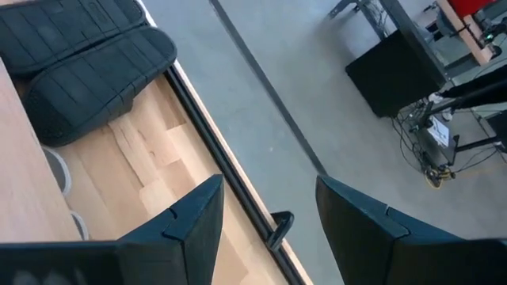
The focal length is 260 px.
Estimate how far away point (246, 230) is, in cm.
45.3
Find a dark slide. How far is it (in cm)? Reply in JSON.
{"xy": [83, 91], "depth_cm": 34.1}
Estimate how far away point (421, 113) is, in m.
2.797
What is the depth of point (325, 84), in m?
2.234
